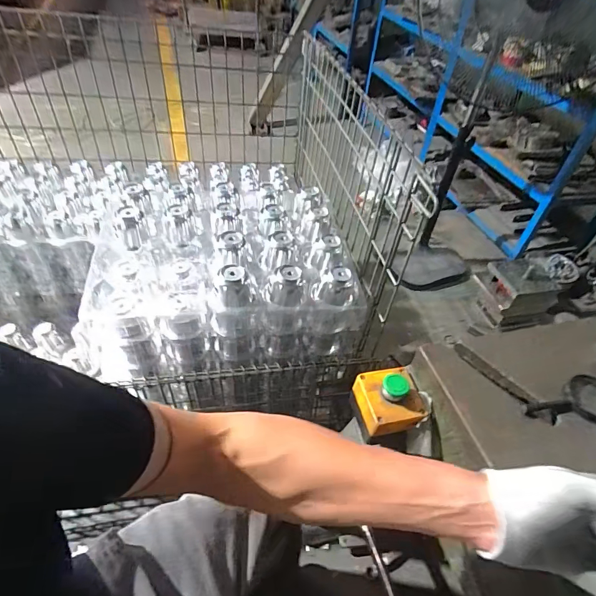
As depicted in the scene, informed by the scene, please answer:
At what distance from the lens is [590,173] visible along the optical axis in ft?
5.395

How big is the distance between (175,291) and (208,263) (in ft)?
0.316

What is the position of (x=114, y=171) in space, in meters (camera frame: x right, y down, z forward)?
(-0.591, -0.397, 1.335)

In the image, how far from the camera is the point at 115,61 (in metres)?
1.259

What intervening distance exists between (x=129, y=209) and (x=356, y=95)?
0.552 metres

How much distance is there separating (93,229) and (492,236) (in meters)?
1.740

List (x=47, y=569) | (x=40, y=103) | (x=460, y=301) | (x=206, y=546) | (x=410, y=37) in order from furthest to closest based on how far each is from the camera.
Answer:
(x=410, y=37), (x=460, y=301), (x=40, y=103), (x=206, y=546), (x=47, y=569)

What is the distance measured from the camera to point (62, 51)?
1221 millimetres

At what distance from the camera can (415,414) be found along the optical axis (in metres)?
0.471

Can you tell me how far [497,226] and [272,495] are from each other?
1982mm

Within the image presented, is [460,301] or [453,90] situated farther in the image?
[453,90]

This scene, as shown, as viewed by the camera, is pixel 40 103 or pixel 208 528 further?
pixel 40 103

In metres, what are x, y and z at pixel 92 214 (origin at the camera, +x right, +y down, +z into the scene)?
(-0.579, -0.226, 1.155)

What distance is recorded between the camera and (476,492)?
28.5 cm

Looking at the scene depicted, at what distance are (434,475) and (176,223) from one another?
0.753 m

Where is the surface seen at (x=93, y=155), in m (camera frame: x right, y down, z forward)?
(-0.701, -0.477, 1.426)

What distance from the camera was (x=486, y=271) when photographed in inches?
63.06

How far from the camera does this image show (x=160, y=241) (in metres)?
0.889

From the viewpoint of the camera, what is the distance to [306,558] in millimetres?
939

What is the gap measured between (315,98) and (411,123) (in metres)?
1.591

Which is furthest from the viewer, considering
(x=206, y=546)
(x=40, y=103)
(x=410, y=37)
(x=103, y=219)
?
(x=410, y=37)

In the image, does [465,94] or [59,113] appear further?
[465,94]

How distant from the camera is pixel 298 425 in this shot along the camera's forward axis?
345 millimetres
